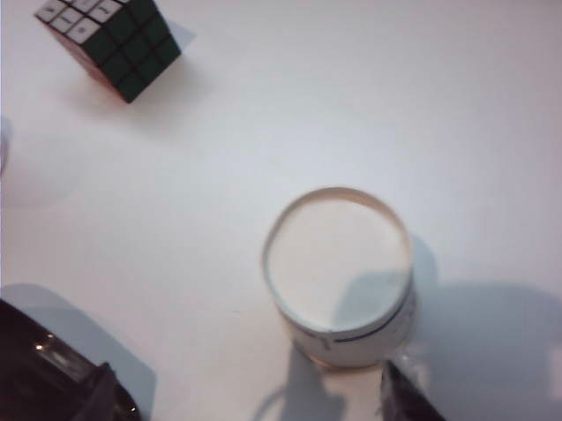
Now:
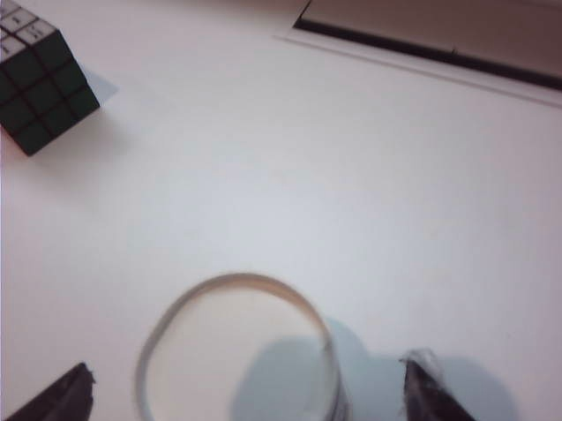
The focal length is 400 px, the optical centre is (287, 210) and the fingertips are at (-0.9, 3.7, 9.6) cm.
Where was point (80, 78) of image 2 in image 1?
[164, 28]
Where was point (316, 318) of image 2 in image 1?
[394, 219]
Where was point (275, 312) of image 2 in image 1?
[361, 216]
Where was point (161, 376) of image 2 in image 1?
[279, 263]
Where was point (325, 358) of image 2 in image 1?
[402, 248]
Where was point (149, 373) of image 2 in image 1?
[271, 261]
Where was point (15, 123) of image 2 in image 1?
[117, 75]
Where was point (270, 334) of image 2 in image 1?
[358, 233]
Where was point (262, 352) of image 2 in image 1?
[353, 245]
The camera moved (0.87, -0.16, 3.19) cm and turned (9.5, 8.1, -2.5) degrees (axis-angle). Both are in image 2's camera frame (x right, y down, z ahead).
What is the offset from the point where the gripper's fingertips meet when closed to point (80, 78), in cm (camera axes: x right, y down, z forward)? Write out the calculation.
Match in image 1: (164, 28)
Lens distortion: small
Corrected for the turn = (164, 28) rotated by (-9.5, -8.1, 2.5) degrees = (115, 90)
Disparity in x = 115 - 80 = 35 px
Pixels from centre = 115 - 287 = -172 px
Depth = (focal length × move right - pixels from centre × move ahead) / disparity = (400 × 0.87 - (-172) × 3.19) / 35 = (348 - (-548.68)) / 35 = 896.68 / 35 = 25.6 cm
Right of the camera ≈ -13.1 cm
Down from the camera ≈ -8.4 cm
From the fingertips = (right, down, depth) - fingertips = (-13.1, -8.4, 25.6) - (-0.9, 3.7, 9.6) = (-12.2, -12.1, 16.0) cm
Is that point where the fingertips would close? no
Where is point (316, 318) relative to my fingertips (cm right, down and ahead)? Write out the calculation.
Match in image 1: (394, 219)
Lens distortion: small
Corrected for the turn = (394, 219) rotated by (-9.5, -8.1, 2.5) degrees = (335, 289)
Disparity in y = 289 - 318 = -29 px
Pixels from centre = 289 - 210 = 79 px
Depth = (focal length × move down - pixels from centre × move ahead) / disparity = (400 × (-0.16) - 79 × 3.19) / (-29) = (-64 - 252.01) / (-29) = -316.01 / (-29) = 10.9 cm
Right of the camera = (x - centre x) × depth / focal length = (316 - 287) × 10.9 / 400 = 0.8 cm
Down from the camera = (y - centre y) × depth / focal length = (318 - 210) × 10.9 / 400 = 2.9 cm
From the fingertips = (right, down, depth) - fingertips = (0.8, 2.9, 10.9) - (-0.9, 3.7, 9.6) = (1.7, -0.8, 1.3) cm
Is that point where the fingertips would close? no
